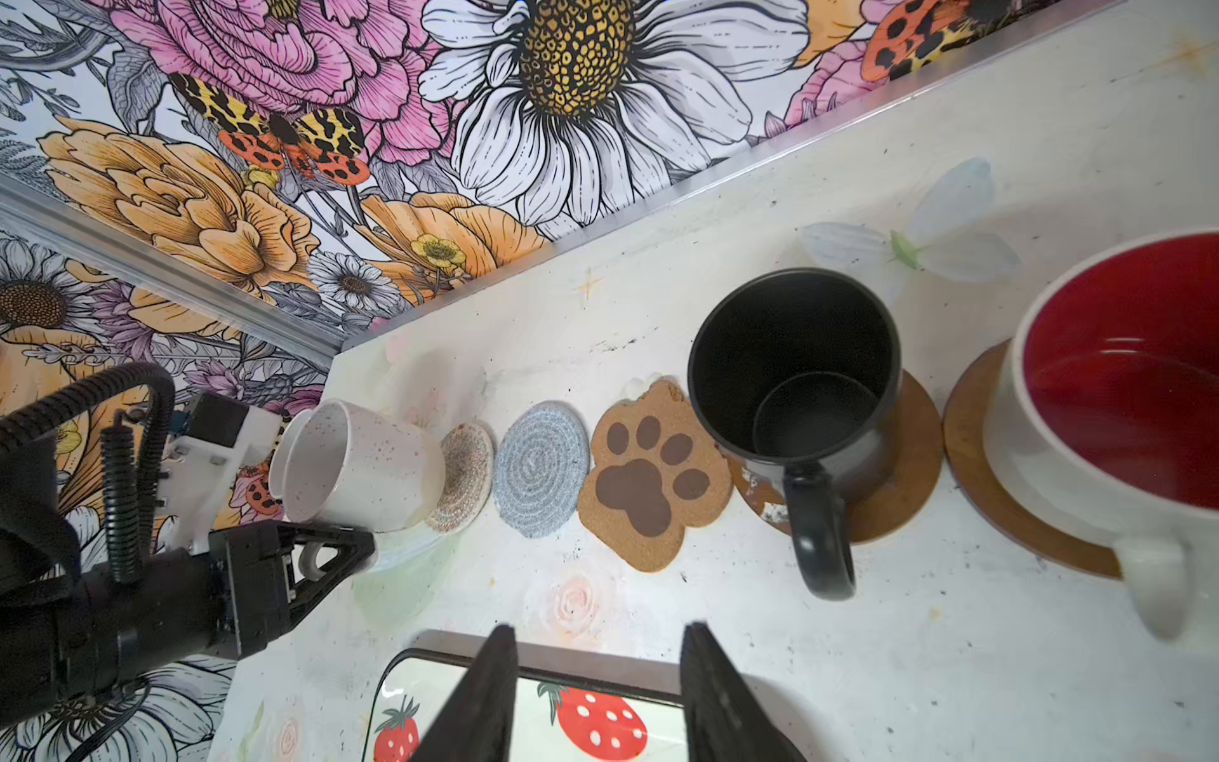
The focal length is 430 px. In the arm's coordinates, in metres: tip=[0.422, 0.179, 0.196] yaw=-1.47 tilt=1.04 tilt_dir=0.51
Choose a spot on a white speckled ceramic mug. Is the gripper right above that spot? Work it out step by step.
White speckled ceramic mug: pixel (356, 465)
Where the gripper would land: (784, 631)
Gap right in the picture: about -0.253 m
Gap up in the picture: about 0.102 m
Picture right, in the arm's axes = (cos(yaw), sin(yaw)) = (cos(-1.47), sin(-1.47)) = (0.101, -0.995)
Picture up, in the arm's axes = (-sin(yaw), cos(yaw)) = (0.995, 0.101)
Move = gap right * picture right + gap up * picture up = -0.253 * (0.101, -0.995) + 0.102 * (0.995, 0.101) = (0.076, 0.262) m
Goal = tip + move = (0.422, 0.179) + (0.076, 0.262) = (0.498, 0.441) m
Distance to move = sqrt(0.076^2 + 0.262^2) = 0.273 m
Lined up (within 0.02 m)? 0.273 >= 0.02, so no
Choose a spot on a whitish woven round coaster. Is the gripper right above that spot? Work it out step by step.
Whitish woven round coaster: pixel (465, 478)
Where the gripper would land: (784, 631)
Gap right in the picture: about -0.270 m
Gap up in the picture: about 0.123 m
Picture right, in the arm's axes = (cos(yaw), sin(yaw)) = (cos(-1.47), sin(-1.47)) = (0.101, -0.995)
Picture up, in the arm's axes = (-sin(yaw), cos(yaw)) = (0.995, 0.101)
Move = gap right * picture right + gap up * picture up = -0.270 * (0.101, -0.995) + 0.123 * (0.995, 0.101) = (0.095, 0.281) m
Goal = tip + move = (0.422, 0.179) + (0.095, 0.281) = (0.517, 0.460) m
Distance to move = sqrt(0.095^2 + 0.281^2) = 0.297 m
Lined up (within 0.02 m)? 0.297 >= 0.02, so no
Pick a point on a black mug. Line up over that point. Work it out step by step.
Black mug: pixel (791, 369)
Where the gripper would land: (784, 631)
Gap right in the picture: about 0.034 m
Gap up in the picture: about 0.128 m
Picture right, in the arm's axes = (cos(yaw), sin(yaw)) = (cos(-1.47), sin(-1.47)) = (0.101, -0.995)
Picture up, in the arm's axes = (-sin(yaw), cos(yaw)) = (0.995, 0.101)
Move = gap right * picture right + gap up * picture up = 0.034 * (0.101, -0.995) + 0.128 * (0.995, 0.101) = (0.131, -0.021) m
Goal = tip + move = (0.422, 0.179) + (0.131, -0.021) = (0.553, 0.158) m
Distance to move = sqrt(0.131^2 + (-0.021)^2) = 0.133 m
Lined up before moving (within 0.02 m)? 0.133 >= 0.02, so no
